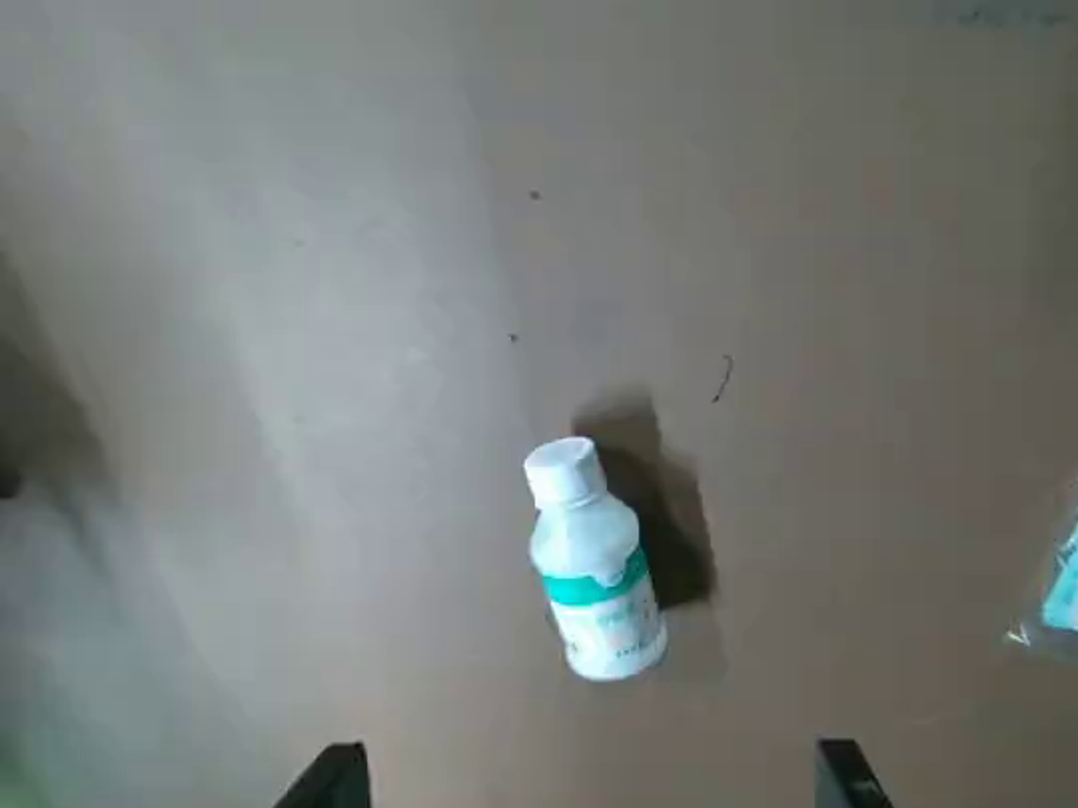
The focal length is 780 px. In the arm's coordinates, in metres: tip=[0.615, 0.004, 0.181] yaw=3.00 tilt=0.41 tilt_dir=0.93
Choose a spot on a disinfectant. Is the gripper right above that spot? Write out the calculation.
Disinfectant: pixel (593, 563)
Where the gripper would land: (711, 416)
Gap right in the picture: about -0.039 m
Gap up in the picture: about -0.050 m
Picture right, in the arm's axes = (cos(yaw), sin(yaw)) = (cos(3.00), sin(3.00)) = (-0.990, 0.141)
Picture up, in the arm's axes = (-sin(yaw), cos(yaw)) = (-0.141, -0.990)
Move = gap right * picture right + gap up * picture up = -0.039 * (-0.990, 0.141) + (-0.050) * (-0.141, -0.990) = (0.046, 0.044) m
New position = tip + move = (0.615, 0.004) + (0.046, 0.044) = (0.661, 0.048) m
Distance to move = sqrt(0.046^2 + 0.044^2) = 0.064 m
Lined up (within 0.02 m)? 0.064 >= 0.02, so no
